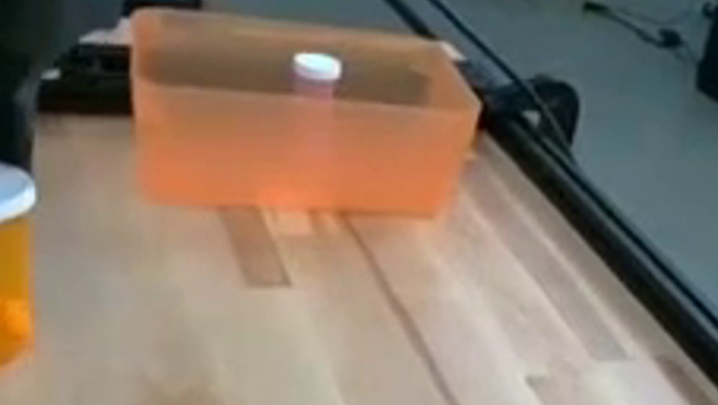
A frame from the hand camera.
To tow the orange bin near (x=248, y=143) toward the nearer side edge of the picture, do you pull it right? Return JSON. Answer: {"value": "no"}
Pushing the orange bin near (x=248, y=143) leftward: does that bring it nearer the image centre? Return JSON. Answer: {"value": "no"}
